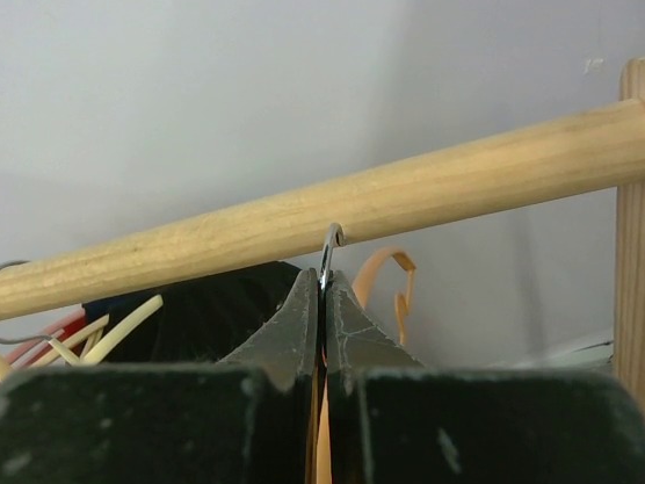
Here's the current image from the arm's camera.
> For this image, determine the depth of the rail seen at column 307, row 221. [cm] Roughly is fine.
19
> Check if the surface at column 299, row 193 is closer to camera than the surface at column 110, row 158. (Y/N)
Y
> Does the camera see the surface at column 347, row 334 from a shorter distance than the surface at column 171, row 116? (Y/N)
Y
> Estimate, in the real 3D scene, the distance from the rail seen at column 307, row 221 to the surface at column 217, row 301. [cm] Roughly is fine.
23
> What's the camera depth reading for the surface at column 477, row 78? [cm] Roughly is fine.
41
